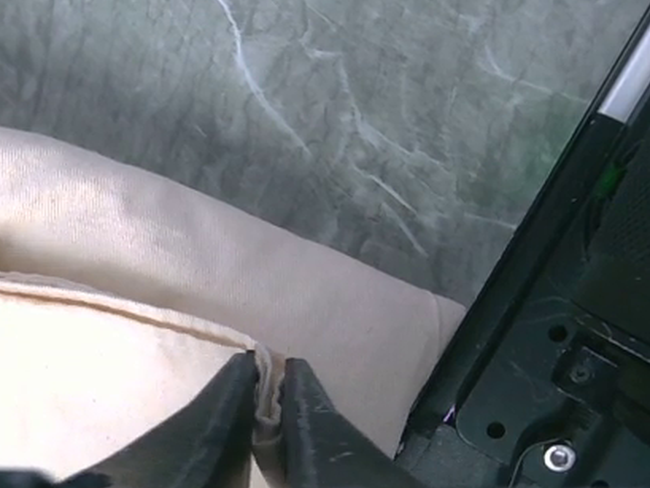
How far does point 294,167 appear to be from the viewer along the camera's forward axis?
233mm

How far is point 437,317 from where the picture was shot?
183mm

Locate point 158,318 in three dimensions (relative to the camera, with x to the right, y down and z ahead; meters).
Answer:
(-0.045, 0.020, 0.164)

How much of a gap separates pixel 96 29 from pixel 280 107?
80mm

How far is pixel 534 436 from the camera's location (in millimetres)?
215

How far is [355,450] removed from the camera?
8.7 cm

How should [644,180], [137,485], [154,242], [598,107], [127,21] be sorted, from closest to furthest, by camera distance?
[137,485] < [644,180] < [154,242] < [598,107] < [127,21]

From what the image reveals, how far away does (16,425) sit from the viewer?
0.198 metres

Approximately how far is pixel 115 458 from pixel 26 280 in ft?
0.342

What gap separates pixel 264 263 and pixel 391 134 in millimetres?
78

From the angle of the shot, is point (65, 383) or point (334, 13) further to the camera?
point (334, 13)

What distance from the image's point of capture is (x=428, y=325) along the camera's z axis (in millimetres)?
181

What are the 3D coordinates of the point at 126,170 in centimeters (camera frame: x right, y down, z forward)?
(-5.9, -2.1, 18.3)

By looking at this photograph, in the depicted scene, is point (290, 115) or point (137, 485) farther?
point (290, 115)

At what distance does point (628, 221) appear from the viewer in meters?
0.107

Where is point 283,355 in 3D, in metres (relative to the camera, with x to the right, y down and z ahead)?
(-0.011, 0.030, 0.166)

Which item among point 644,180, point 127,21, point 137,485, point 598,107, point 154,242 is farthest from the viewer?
point 127,21

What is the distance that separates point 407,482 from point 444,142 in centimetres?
16.1

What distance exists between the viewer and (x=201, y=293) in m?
0.168

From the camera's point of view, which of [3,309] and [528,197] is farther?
[528,197]

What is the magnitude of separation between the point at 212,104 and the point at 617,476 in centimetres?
19.6

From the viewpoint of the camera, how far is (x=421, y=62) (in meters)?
0.223

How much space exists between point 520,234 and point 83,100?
0.173 meters
